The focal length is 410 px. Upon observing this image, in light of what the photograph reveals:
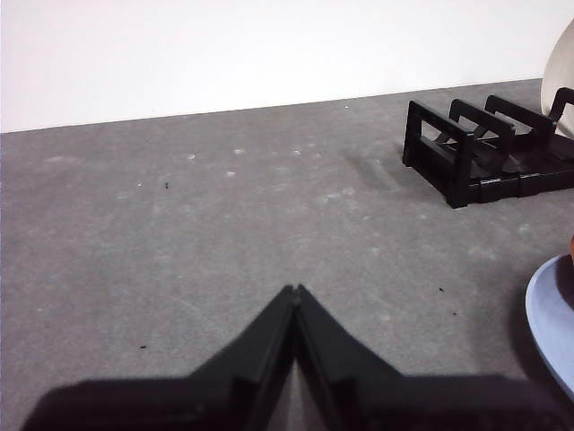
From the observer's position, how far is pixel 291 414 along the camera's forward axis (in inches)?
9.07

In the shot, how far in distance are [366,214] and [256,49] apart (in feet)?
1.377

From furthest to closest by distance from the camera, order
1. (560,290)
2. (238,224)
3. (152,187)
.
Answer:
1. (152,187)
2. (238,224)
3. (560,290)

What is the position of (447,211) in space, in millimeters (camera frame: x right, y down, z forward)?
(152, -5, 405)

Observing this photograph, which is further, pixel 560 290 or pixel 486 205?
pixel 486 205

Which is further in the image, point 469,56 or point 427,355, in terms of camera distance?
point 469,56

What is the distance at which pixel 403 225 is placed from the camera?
386 mm

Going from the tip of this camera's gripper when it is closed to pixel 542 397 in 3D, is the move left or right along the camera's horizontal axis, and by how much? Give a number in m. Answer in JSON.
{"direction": "right", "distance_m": 0.032}

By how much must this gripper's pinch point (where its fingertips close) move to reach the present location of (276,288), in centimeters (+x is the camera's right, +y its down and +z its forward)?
(-1.4, 2.7, 19.6)

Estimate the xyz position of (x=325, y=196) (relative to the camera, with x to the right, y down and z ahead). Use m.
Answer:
(0.034, -0.022, 0.443)

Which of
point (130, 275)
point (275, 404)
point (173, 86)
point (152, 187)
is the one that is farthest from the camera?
point (173, 86)

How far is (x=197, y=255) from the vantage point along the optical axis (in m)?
0.360

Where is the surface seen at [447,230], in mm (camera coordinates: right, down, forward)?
(141, 13, 377)

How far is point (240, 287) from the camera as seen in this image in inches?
12.65

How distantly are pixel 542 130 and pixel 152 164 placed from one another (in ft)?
1.489

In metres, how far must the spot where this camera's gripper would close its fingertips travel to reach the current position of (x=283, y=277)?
0.207

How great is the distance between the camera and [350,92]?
759mm

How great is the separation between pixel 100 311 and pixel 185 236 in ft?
0.343

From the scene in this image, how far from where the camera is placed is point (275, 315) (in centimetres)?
10.6

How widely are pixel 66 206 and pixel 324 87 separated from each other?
18.98 inches

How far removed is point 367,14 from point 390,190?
40.1 cm

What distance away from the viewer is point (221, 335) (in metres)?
0.280

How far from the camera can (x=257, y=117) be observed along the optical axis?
27.05 inches

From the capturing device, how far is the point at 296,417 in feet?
0.751

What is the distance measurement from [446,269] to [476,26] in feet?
1.973

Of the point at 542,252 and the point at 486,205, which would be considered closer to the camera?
the point at 542,252

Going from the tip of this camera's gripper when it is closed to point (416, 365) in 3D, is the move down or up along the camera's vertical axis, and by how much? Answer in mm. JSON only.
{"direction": "down", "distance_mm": 63}
